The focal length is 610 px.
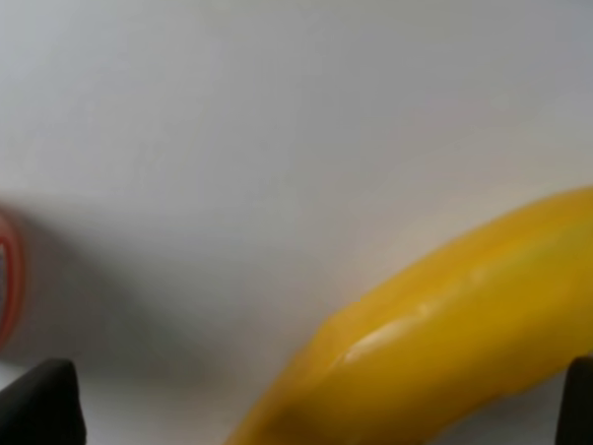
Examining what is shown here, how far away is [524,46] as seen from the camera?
0.138m

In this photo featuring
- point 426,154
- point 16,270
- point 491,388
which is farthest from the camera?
point 16,270

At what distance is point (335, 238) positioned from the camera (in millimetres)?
159

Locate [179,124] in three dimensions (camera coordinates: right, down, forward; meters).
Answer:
(-0.031, -0.026, 0.159)

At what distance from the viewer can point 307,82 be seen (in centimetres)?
15.0

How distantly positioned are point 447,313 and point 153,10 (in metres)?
0.101

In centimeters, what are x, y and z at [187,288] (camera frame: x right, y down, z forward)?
(-3.1, 1.8, 17.2)

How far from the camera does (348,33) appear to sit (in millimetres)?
145

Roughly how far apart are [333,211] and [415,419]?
0.177 feet

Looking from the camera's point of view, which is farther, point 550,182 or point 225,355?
point 225,355

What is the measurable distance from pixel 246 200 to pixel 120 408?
0.079m

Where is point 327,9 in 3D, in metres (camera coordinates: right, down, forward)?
(0.007, -0.050, 0.145)

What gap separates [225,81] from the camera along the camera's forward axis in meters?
0.154

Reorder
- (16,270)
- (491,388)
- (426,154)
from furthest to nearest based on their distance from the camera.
(16,270)
(426,154)
(491,388)

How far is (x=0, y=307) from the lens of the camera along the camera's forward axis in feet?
0.552

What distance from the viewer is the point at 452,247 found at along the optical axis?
0.467 ft

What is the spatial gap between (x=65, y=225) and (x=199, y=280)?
0.136 feet

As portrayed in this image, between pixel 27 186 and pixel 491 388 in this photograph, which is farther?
pixel 27 186

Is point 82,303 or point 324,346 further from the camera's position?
point 82,303

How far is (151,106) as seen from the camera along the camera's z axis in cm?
16.0

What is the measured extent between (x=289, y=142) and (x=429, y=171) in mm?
35

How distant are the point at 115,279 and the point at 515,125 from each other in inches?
4.51

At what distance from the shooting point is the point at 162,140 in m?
0.162
